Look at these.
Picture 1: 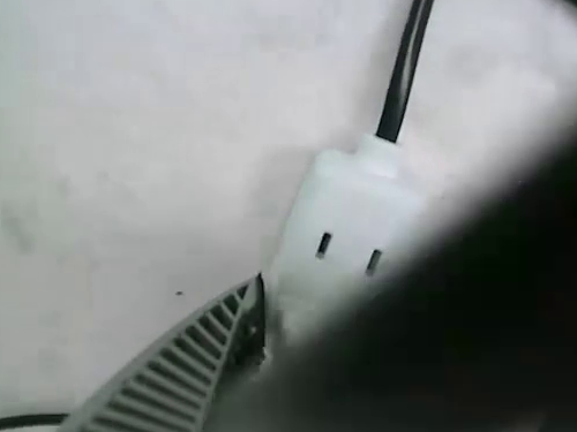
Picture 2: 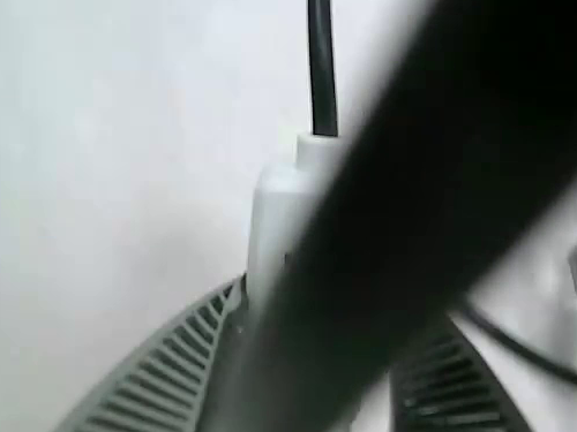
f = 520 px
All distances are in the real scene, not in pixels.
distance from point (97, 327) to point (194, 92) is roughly 10.4 centimeters
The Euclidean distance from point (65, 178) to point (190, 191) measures 5.5 centimeters.
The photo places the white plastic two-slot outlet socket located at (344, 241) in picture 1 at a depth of 13.0 centimeters.
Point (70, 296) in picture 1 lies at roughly 16.7 centimeters from the camera.
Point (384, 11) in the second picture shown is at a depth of 21.1 centimeters.
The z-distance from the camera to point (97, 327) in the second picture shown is 21.2 centimeters.
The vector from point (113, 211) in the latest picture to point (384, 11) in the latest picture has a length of 13.9 centimeters.
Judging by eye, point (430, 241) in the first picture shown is 14.3 centimeters from the camera.
